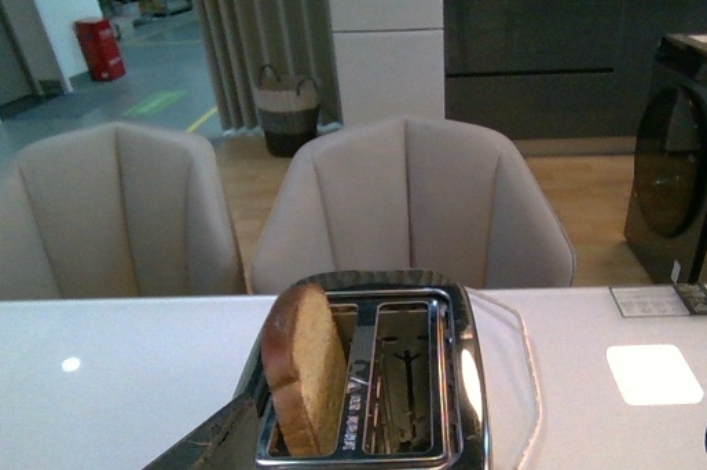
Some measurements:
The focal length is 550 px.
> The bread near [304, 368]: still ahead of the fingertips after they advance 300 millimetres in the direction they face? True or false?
False
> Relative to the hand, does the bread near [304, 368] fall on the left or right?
Left
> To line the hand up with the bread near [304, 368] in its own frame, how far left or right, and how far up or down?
Left 83 millimetres / down 122 millimetres
